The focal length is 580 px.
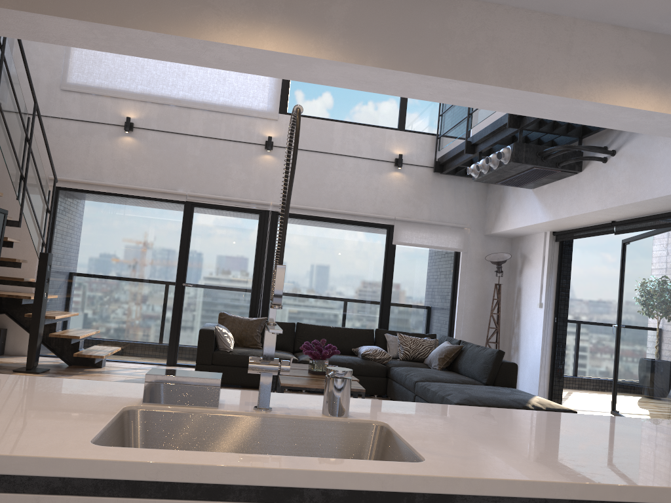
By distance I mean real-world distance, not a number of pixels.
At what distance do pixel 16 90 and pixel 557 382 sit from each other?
6.34 m

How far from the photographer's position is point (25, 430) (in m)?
1.19

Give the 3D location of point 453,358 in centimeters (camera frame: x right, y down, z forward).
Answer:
(125, 105, 620)

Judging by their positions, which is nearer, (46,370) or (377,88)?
(377,88)

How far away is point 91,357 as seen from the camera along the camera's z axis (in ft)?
21.2

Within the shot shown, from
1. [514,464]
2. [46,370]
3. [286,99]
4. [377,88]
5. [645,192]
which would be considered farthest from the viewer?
[286,99]

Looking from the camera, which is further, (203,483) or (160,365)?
(160,365)

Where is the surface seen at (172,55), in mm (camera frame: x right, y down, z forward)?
(-863, -1079, 3066)

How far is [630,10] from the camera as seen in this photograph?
3024 mm

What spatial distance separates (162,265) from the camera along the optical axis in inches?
283

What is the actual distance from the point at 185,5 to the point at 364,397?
296 cm

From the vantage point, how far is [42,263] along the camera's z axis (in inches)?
231

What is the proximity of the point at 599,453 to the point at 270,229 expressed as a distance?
6.15 meters

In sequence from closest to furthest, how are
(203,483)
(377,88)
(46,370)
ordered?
(203,483) → (377,88) → (46,370)

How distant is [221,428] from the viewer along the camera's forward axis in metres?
1.56

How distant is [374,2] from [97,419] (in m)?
2.47

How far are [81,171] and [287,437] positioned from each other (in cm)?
638

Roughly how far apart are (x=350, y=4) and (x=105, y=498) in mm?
2613

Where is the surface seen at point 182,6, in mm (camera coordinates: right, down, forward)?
(-742, -1231, 2819)

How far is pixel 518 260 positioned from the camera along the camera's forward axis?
760 centimetres

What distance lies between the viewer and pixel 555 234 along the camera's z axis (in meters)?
6.83

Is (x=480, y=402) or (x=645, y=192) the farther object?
(x=645, y=192)

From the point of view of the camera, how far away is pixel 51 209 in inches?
239
